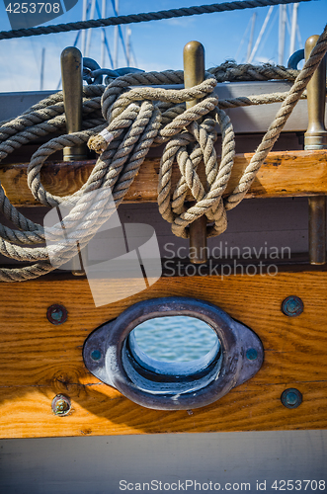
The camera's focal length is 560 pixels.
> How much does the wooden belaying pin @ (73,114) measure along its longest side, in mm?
385
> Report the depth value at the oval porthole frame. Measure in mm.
1024
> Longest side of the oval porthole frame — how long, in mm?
324
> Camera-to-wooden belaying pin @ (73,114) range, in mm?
969
